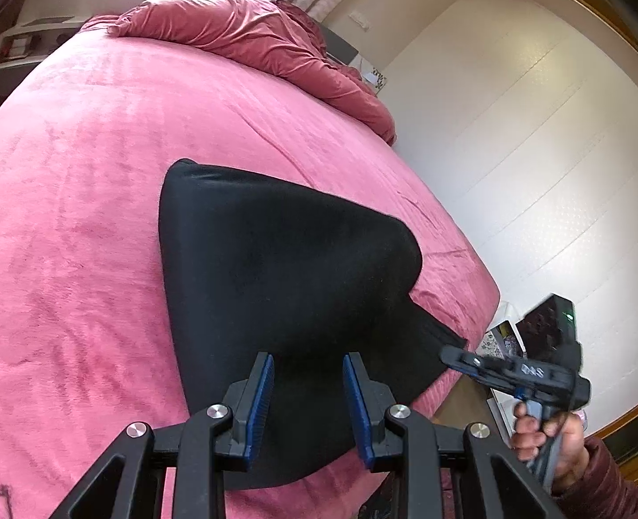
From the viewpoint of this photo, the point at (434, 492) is 4.2 centimeters away.
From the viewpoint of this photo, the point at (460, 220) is 180.7 centimeters away.
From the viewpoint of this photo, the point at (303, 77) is 100.9 centimeters away.
